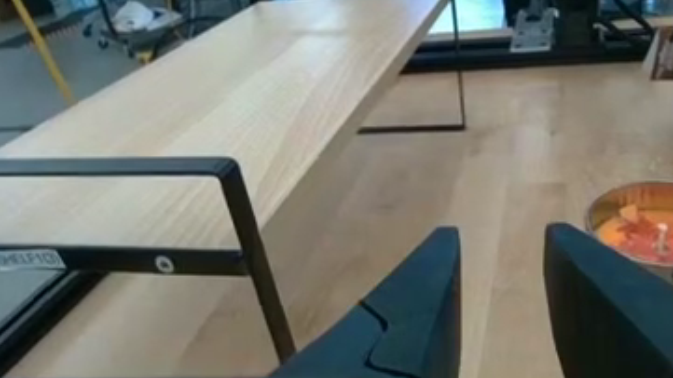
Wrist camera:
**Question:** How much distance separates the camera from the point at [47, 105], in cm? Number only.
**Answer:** 370.2

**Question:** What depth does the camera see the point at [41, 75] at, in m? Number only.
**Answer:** 4.290

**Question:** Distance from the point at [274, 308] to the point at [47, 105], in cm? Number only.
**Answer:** 385.0

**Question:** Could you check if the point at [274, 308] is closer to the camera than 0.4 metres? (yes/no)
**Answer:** Yes

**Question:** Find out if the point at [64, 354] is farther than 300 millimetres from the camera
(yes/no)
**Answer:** Yes

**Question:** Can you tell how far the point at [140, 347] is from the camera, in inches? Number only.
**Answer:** 16.7

